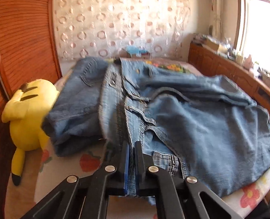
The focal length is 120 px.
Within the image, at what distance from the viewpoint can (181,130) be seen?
0.179 metres

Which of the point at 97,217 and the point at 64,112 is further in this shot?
the point at 64,112

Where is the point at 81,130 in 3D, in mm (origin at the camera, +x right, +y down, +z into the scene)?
(-75, 28, 159)

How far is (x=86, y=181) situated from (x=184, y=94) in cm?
28.3

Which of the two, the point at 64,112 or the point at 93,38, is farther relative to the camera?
the point at 93,38

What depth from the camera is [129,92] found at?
10.11 inches

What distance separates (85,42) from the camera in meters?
1.615

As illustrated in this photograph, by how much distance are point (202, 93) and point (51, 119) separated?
0.334m

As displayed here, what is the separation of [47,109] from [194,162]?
51.5cm

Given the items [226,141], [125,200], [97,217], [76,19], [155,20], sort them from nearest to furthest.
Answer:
[97,217], [125,200], [226,141], [76,19], [155,20]

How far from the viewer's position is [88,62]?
0.307 m

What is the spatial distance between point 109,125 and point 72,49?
6.653 ft

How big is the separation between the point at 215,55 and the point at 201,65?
0.358 metres

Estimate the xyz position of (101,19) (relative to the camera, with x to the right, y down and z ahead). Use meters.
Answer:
(-0.480, -1.357, 1.435)

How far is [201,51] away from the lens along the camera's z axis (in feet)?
5.441

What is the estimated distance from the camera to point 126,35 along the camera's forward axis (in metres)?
1.674

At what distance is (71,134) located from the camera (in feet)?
0.506

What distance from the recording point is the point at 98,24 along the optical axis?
148.3 cm

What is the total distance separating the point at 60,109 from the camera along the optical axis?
0.173 m

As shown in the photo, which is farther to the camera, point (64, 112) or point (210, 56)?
point (210, 56)

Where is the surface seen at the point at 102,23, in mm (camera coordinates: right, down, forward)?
(-473, -1293, 1488)

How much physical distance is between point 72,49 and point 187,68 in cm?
170.7

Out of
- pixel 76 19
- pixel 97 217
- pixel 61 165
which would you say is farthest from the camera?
pixel 76 19
